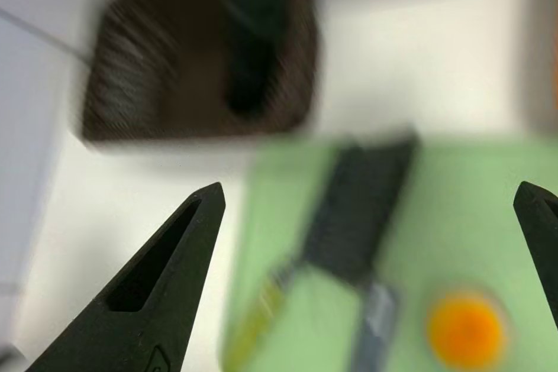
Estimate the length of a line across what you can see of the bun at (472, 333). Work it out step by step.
Physical span ≈ 5.6 cm
Edge pixels: (427, 331), (503, 335)
Span in the image = √((503 - 427)² + (335 - 331)²) = 76 px
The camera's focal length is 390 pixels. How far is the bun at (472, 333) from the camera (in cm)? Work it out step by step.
Distance from the camera = focal length · physical span / span in the image = 390 · 5.6 / 76 = 28.7 cm
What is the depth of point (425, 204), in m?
0.355
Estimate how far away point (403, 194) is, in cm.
35.9
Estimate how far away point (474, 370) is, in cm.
29.2
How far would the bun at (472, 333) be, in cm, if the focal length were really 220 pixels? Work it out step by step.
Distance from the camera = focal length · physical span / span in the image = 220 · 5.6 / 76 = 16.2 cm
